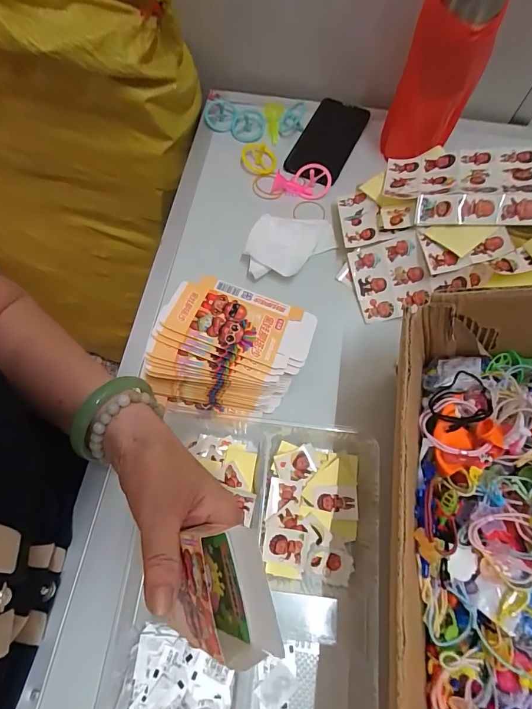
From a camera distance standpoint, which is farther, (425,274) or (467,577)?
(425,274)

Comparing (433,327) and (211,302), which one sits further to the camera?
(211,302)

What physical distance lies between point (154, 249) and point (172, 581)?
24.08 inches

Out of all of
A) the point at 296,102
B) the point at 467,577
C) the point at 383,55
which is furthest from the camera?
the point at 383,55

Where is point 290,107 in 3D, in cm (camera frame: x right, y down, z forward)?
(3.7, -36.8, 56.3)

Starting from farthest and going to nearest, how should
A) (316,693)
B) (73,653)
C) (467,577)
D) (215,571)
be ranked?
(73,653)
(316,693)
(467,577)
(215,571)

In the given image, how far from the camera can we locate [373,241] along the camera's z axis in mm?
447

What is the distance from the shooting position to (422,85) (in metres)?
0.453

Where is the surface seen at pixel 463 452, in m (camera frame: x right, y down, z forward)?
(0.149, 0.074, 0.283)

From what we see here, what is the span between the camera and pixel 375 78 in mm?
781

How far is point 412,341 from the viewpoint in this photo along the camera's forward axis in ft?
0.939

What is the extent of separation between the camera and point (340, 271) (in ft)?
1.499

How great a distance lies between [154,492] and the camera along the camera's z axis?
230 mm

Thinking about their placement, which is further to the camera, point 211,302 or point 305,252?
point 305,252

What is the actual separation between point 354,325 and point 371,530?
227 millimetres

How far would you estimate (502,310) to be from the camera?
0.963 feet

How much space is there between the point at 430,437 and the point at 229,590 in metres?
0.184

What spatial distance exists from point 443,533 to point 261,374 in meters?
0.197

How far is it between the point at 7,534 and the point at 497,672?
355 mm

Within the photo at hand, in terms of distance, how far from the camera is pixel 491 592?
0.268m

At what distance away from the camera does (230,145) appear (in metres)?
0.550

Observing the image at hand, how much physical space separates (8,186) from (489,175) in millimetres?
746

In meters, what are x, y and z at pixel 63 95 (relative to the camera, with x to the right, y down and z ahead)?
(-0.255, -0.327, 0.471)
